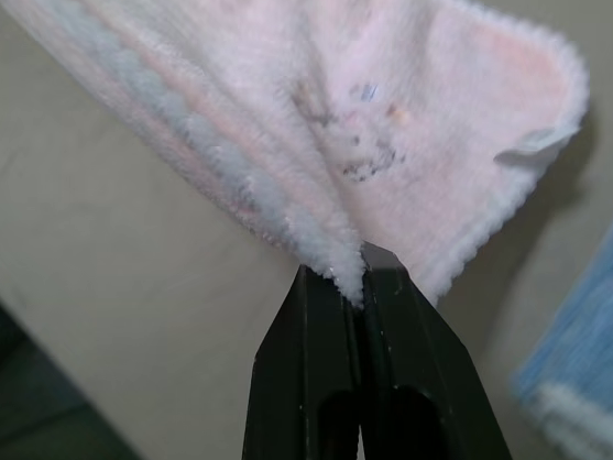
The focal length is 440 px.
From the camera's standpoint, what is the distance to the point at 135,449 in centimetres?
15.2

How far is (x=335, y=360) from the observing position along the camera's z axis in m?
0.062

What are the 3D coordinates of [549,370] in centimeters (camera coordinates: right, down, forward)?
(8.3, 4.8, 14.6)

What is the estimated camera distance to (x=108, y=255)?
0.602 ft

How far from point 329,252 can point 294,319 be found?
1.4 centimetres

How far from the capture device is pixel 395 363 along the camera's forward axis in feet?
0.203

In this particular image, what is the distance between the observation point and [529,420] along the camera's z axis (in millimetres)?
151

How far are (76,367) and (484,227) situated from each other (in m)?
0.160

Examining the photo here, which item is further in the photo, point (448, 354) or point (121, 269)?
point (121, 269)

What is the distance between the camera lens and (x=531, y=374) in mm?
155

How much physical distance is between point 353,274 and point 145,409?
4.74 inches

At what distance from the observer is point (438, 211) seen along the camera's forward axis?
0.500 feet

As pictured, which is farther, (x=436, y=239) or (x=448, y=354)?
(x=436, y=239)

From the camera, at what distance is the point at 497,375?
157mm

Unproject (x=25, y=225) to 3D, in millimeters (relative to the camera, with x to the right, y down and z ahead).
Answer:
(-125, -2, 191)

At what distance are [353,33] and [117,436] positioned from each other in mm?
181

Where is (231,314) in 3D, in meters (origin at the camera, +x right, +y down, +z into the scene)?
(-0.029, 0.033, 0.171)

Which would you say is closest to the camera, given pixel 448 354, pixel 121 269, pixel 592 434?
pixel 448 354

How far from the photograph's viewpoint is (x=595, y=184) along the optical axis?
19.0cm

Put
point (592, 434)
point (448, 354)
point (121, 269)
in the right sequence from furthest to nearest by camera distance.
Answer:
point (121, 269) > point (592, 434) > point (448, 354)

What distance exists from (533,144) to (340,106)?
74 millimetres

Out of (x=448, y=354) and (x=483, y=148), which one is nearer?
(x=448, y=354)

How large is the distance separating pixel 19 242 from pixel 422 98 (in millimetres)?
181
